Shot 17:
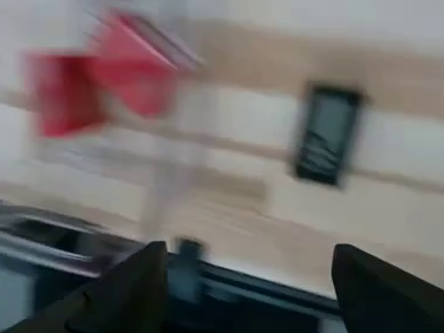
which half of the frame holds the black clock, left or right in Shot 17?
Right.
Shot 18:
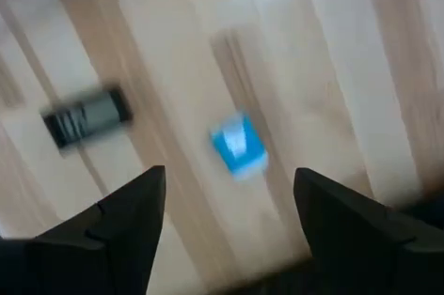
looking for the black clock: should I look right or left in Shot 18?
Left.
